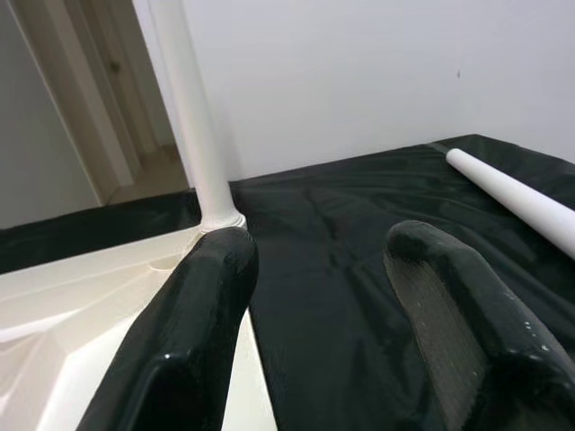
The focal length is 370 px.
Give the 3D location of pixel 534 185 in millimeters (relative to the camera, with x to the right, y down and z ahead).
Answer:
(314, -34, 471)

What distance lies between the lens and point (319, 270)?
1.221 ft

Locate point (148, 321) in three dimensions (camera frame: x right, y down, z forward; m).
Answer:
(-0.024, 0.019, 0.063)

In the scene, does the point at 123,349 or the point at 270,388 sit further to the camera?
the point at 270,388

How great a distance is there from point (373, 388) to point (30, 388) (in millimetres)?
250

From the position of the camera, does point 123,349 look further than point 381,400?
No

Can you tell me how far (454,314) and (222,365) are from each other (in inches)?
1.72

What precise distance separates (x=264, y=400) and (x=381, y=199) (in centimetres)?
32.8

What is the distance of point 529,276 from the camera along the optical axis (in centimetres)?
32.1

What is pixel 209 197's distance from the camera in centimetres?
41.1

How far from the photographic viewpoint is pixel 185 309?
63 mm

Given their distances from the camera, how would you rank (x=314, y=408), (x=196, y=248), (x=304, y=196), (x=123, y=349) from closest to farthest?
(x=123, y=349) → (x=196, y=248) → (x=314, y=408) → (x=304, y=196)

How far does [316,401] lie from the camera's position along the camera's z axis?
0.789 feet

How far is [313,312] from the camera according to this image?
31.7cm

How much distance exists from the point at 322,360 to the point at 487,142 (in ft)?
1.74

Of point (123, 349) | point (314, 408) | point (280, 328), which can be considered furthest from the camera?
point (280, 328)

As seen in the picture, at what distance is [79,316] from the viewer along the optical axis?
0.34m

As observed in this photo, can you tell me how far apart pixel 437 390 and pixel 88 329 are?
0.34 m

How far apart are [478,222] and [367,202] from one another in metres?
0.14

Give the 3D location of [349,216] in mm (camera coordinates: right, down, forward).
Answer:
(76, 6, 468)

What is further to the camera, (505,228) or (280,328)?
(505,228)

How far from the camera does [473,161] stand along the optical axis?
0.51 metres

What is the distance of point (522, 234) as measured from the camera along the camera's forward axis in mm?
379
